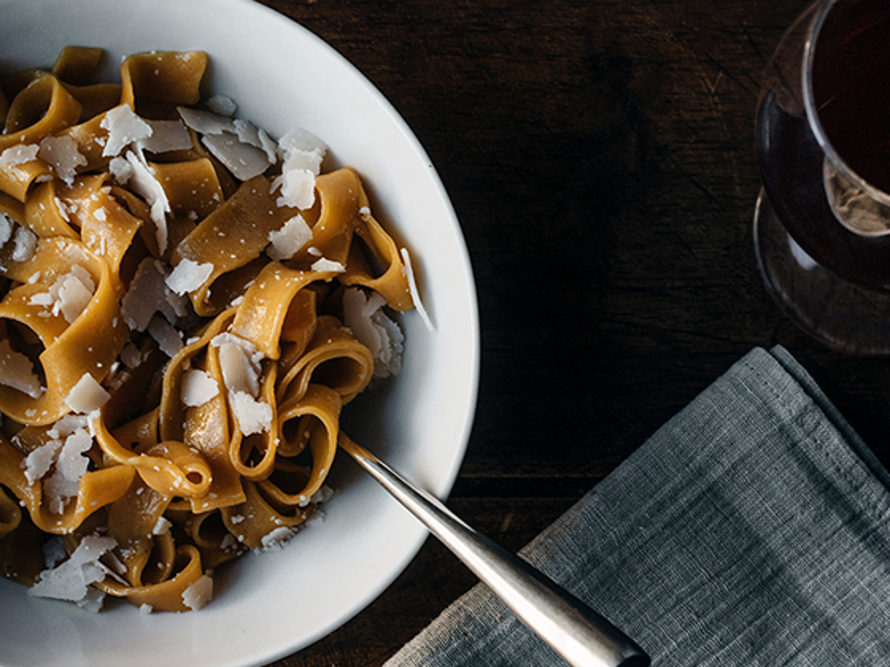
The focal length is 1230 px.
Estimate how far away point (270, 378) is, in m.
0.341
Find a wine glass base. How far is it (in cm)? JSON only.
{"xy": [851, 299], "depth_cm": 40.0}
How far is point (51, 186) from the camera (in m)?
0.350
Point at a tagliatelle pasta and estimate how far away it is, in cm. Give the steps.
Pixel: (118, 324)
Edge pixels: (86, 602), (156, 53)
Size in the image = sqrt((156 - 86)^2 + (602 - 53)^2) = 553 px
Actual size: about 15.8 cm
Depth = focal length * actual size / size in the image = 1230 * 15.8 / 553 = 35.1 cm
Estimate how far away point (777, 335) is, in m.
0.404
